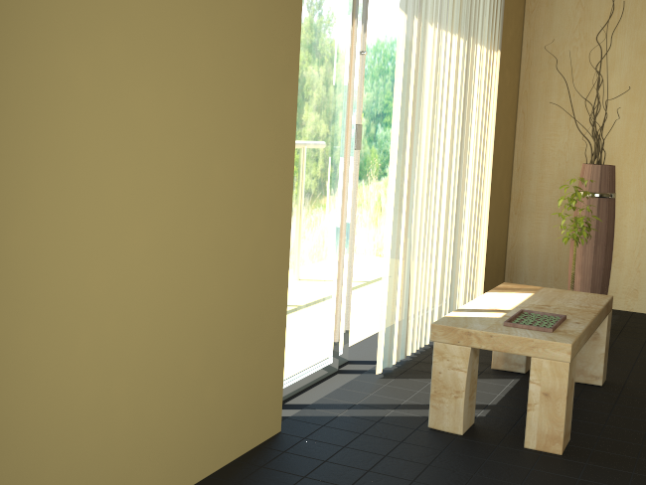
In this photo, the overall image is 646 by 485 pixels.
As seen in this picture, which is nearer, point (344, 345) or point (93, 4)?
point (93, 4)

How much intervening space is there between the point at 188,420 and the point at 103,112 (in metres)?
0.99

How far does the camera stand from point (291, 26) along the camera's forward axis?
296 centimetres

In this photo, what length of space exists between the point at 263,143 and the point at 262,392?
86 centimetres

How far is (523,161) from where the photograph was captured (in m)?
6.01

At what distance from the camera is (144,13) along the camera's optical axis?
2248 mm

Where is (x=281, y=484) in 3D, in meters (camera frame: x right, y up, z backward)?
(-0.13, -0.75, -2.75)

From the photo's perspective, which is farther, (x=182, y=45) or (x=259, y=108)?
(x=259, y=108)

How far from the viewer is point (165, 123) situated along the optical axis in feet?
7.81

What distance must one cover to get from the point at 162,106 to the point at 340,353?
2.06 m

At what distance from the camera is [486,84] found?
506cm

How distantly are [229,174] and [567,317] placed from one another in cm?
159

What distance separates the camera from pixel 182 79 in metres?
2.43

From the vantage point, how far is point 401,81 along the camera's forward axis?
3.83 m

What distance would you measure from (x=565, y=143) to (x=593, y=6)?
0.91 m

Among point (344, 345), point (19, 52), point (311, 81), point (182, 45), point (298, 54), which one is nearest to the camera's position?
point (19, 52)

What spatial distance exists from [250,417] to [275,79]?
3.74 ft

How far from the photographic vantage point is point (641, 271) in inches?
226

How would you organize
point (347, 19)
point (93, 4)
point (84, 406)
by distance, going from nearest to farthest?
point (93, 4) → point (84, 406) → point (347, 19)

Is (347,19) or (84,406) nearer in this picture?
(84,406)

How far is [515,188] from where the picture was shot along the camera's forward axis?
19.9 feet

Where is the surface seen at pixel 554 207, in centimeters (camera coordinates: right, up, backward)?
(157, 24, -595)

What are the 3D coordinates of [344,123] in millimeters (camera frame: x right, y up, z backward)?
(94, 520, -3843)
